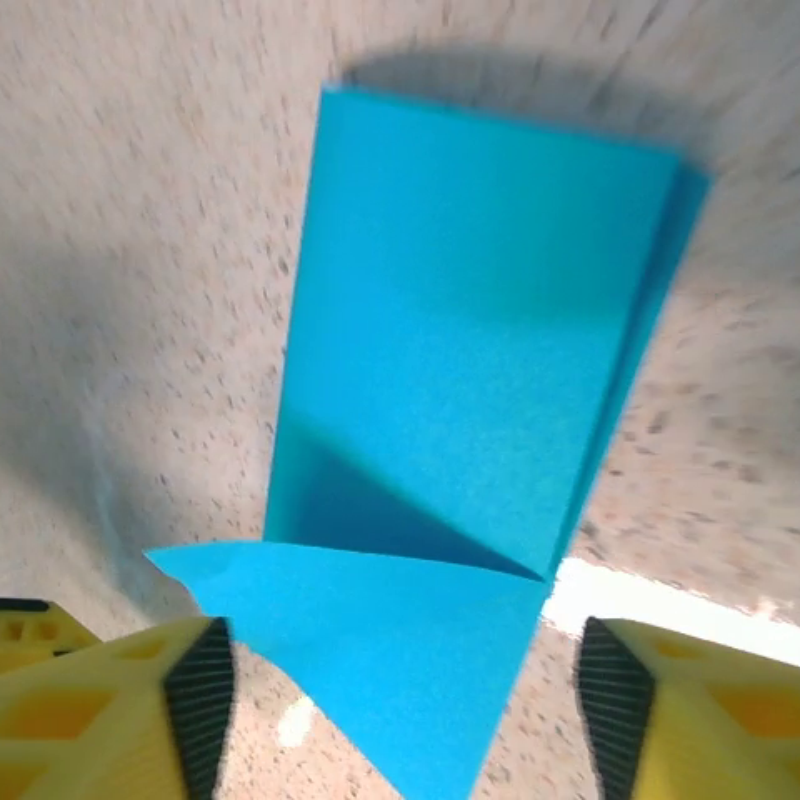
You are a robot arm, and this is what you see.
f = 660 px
alignment offset from the gripper axis to the blue paper at 489,259 ... right by 18 mm; up by 39 mm
the blue paper at 489,259 forward separation from the gripper tips along the gripper's axis ... 72 mm
